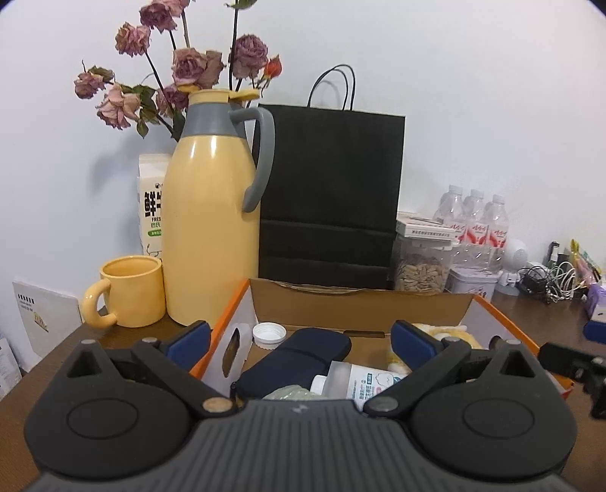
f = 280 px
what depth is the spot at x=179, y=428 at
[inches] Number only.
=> 1.9
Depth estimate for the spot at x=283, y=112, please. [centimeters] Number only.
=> 43.8
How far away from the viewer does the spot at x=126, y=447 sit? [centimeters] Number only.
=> 3.8
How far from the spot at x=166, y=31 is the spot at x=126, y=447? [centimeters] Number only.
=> 76.5
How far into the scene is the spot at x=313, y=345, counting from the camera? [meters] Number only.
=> 0.293
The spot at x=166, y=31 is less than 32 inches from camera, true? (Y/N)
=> Y
